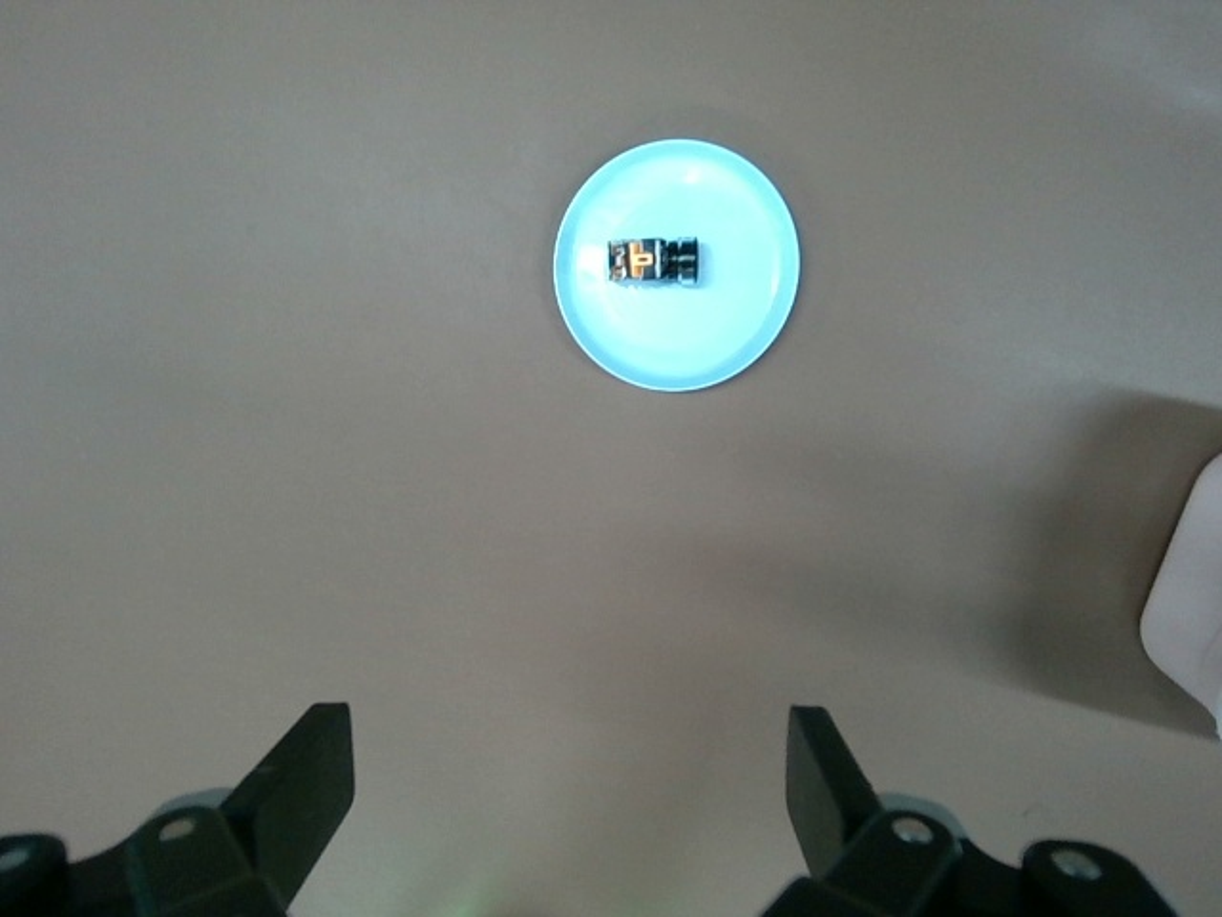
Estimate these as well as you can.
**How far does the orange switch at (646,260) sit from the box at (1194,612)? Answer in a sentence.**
The orange switch lies at a distance from the box of about 465 millimetres.

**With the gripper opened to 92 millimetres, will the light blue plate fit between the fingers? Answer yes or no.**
no

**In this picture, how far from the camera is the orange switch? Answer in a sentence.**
The distance between the lens and the orange switch is 544 millimetres.

